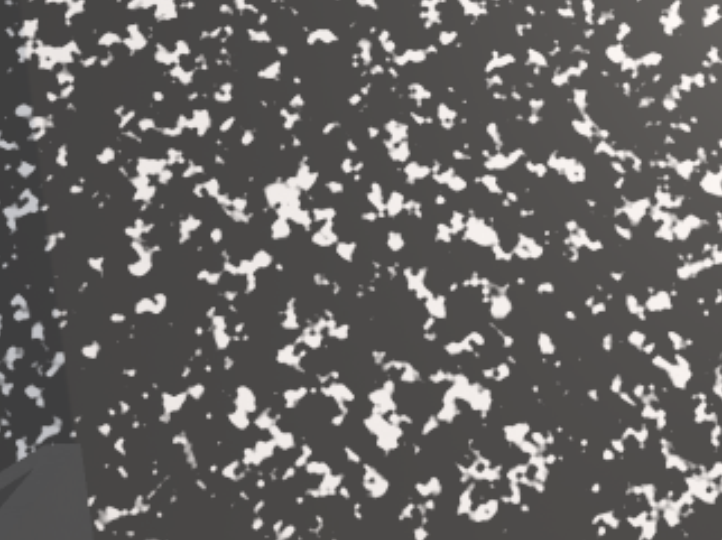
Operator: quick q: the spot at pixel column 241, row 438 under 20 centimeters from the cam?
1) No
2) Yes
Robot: 1
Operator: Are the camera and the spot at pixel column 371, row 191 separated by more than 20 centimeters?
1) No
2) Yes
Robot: 2
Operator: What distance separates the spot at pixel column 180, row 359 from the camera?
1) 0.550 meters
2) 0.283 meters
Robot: 2
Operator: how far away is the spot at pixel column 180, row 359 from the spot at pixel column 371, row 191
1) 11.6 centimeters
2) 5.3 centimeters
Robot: 2
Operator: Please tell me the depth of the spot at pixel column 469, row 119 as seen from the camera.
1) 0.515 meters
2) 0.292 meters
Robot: 2
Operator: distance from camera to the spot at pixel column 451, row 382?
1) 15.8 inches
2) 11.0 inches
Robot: 2
